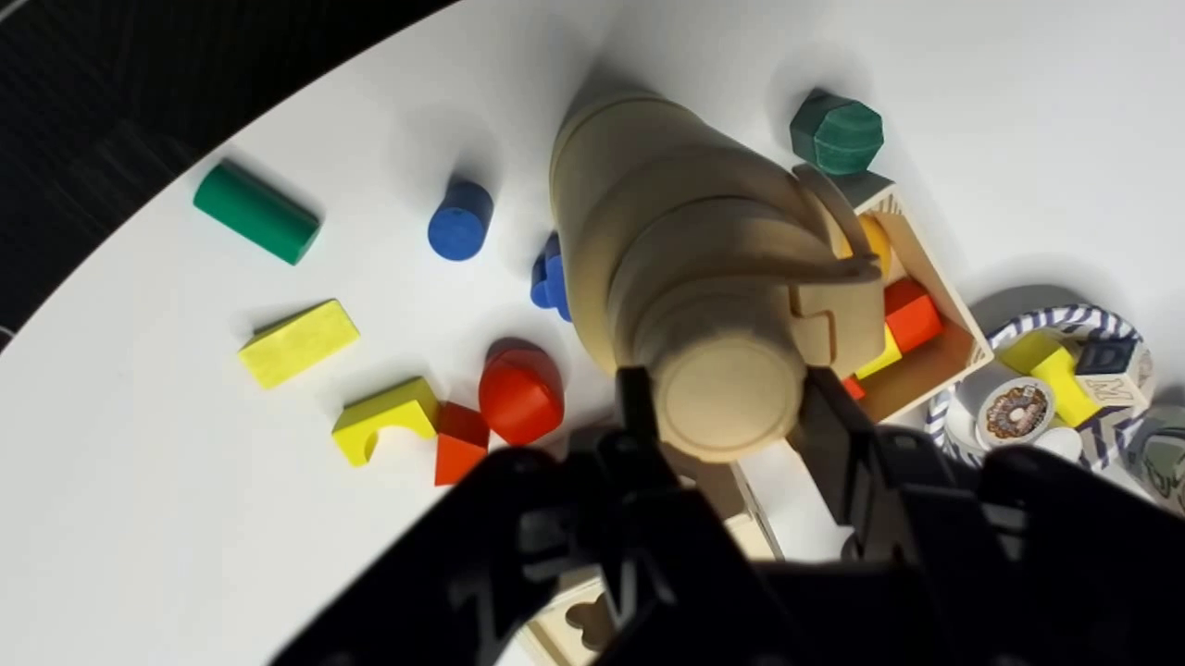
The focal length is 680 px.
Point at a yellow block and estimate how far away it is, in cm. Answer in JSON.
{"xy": [310, 336], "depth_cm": 43.6}
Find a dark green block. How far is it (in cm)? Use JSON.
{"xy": [236, 197], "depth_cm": 38.0}
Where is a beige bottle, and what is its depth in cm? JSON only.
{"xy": [717, 299], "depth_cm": 16.6}
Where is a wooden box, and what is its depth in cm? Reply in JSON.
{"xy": [956, 352], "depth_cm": 41.6}
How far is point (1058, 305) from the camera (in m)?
0.460
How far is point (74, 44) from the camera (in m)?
1.089
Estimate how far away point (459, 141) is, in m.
0.398
